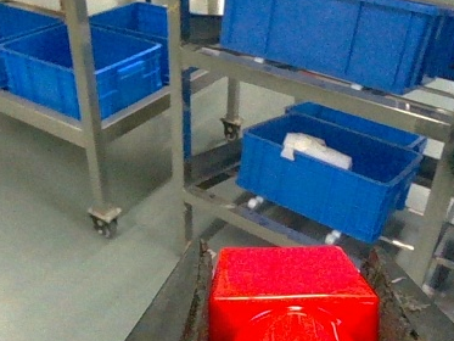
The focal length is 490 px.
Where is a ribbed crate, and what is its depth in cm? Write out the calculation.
Position in the image: (354, 200)
Endpoints: (243, 135), (398, 200)
Size in pixels = √((398 − 243)² + (200 − 135)²) = 168 px
Actual size ≈ 43.5 cm
Distance = focal length × actual size ÷ size in pixels = 490 × 43.5 ÷ 168 = 126.9 cm
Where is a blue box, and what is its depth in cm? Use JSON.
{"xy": [376, 45], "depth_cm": 95.5}
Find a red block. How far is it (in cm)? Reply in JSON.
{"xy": [292, 309], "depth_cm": 8.4}
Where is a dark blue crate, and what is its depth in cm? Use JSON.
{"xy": [49, 90], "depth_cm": 148.6}
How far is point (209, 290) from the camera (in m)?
0.086
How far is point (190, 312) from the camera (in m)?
0.076
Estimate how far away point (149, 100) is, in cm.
158.0
